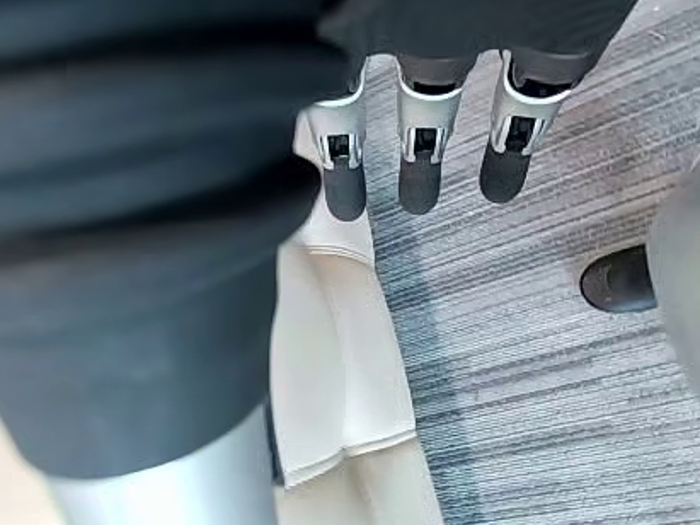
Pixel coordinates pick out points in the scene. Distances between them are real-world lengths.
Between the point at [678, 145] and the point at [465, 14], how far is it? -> approximately 561 mm
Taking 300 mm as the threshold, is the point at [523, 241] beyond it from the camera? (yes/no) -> yes
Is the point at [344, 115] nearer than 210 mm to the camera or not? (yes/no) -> yes
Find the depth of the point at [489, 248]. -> approximately 619 mm
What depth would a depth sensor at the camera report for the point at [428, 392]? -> approximately 647 mm
